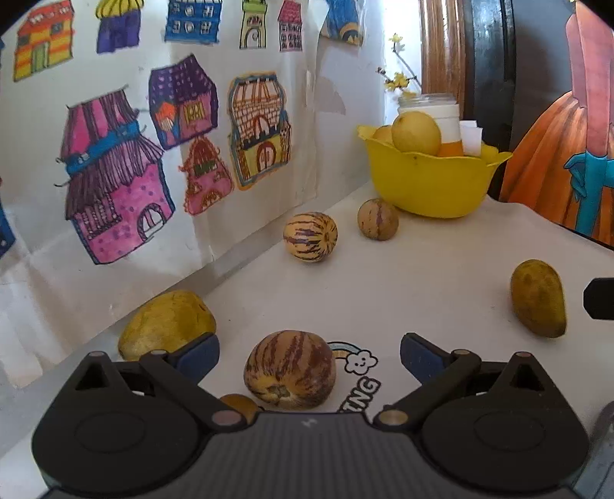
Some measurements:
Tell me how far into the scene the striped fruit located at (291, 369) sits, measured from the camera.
0.142 metres
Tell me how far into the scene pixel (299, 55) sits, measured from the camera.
0.239 metres
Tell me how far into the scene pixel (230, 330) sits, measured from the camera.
0.217 metres
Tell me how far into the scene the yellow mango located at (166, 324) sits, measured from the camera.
0.159 metres
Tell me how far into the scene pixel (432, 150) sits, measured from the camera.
0.271 metres
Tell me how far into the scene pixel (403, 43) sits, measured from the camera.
0.351 metres
